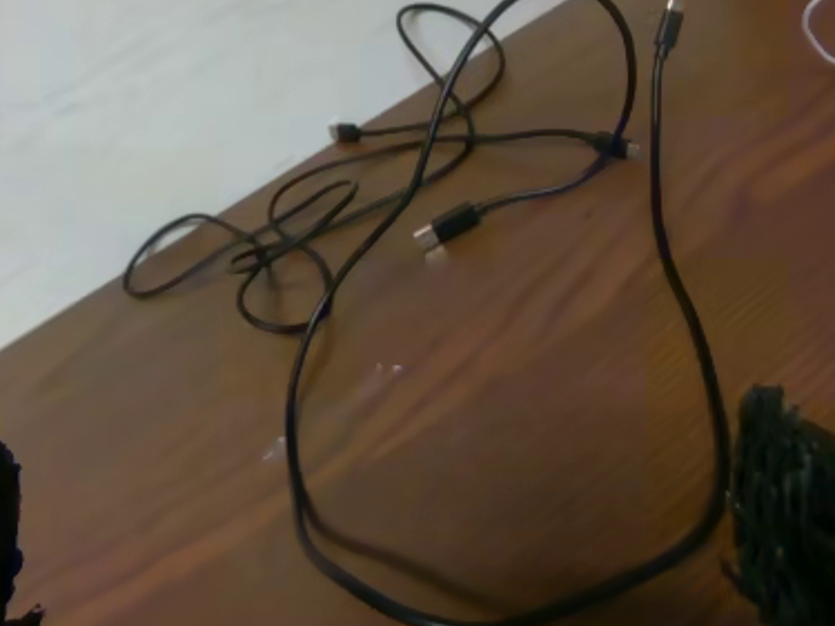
Tell me the sideways offset of the small plug at <457, 221> relative to the end effector. In m, please. Tell me briefly.
Answer:
Estimate: 0.060 metres to the right.
Along the approach vector, what's the offset from the TCP to the small plug at <457, 221> (m)? Tell me briefly.
Answer:
Still 0.328 metres.
